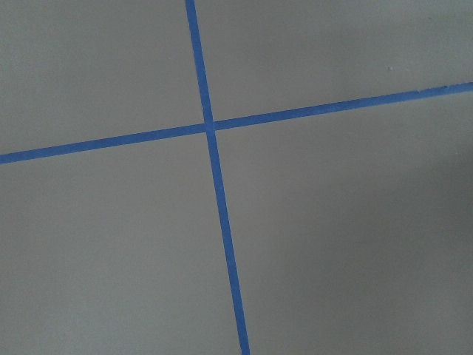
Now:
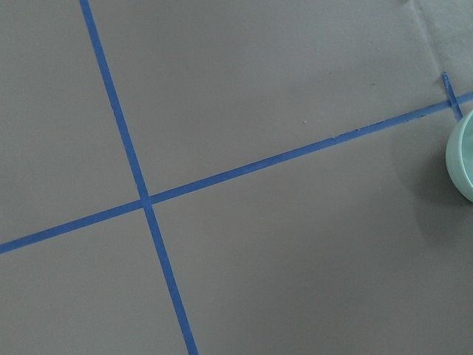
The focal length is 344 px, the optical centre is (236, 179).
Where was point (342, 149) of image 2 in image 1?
[425, 105]
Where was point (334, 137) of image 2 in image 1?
[419, 91]
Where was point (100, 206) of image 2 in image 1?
[163, 123]
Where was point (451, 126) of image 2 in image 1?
out of view
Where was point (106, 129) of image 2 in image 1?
[178, 42]
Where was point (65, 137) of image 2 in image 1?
[136, 45]
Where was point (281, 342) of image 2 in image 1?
[321, 288]
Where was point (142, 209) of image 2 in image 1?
[204, 133]
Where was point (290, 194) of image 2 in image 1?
[358, 144]
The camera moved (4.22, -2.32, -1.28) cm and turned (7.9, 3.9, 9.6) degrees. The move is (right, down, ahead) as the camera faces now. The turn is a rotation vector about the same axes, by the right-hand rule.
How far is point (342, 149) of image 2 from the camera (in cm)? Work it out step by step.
Same point in image 1: (425, 105)
Lens distortion: small
With the camera's turn undone = (425, 105) rotated by (-7.9, -3.9, -9.6) degrees = (381, 128)
Parallax in x = 381 - 342 = 39 px
Pixels from centre = 381 - 236 = 145 px
Depth = (focal length * move right - pixels from centre * move ahead) / parallax = (344 * 4.22 - 145 * (-1.28)) / 39 = (1451.68 - (-185.6)) / 39 = 1637.28 / 39 = 42.0 cm
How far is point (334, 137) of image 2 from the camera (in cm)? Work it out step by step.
Same point in image 1: (419, 91)
Lens distortion: small
With the camera's turn undone = (419, 91) rotated by (-7.9, -3.9, -9.6) degrees = (373, 116)
Parallax in x = 373 - 334 = 39 px
Pixels from centre = 373 - 236 = 137 px
Depth = (focal length * move right - pixels from centre * move ahead) / parallax = (344 * 4.22 - 137 * (-1.28)) / 39 = (1451.68 - (-175.36)) / 39 = 1627.04 / 39 = 41.7 cm
